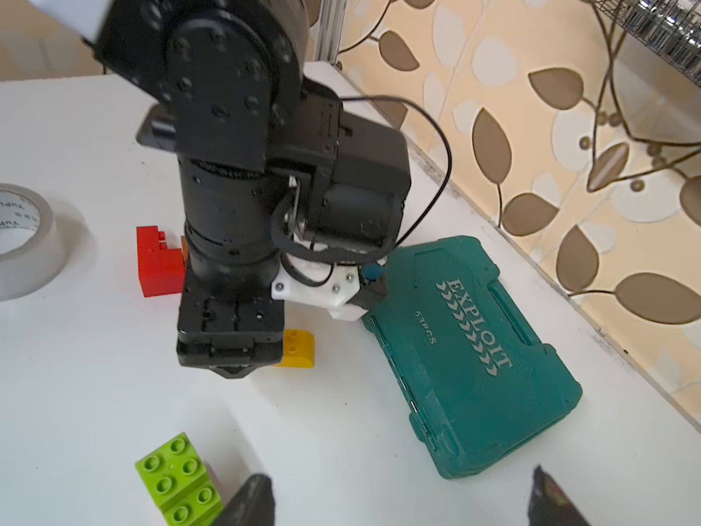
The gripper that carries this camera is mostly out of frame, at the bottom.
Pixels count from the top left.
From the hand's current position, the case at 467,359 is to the right.
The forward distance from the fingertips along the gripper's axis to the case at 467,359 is 0.278 m.
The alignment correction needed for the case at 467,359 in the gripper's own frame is 0.068 m right and 0.172 m down.
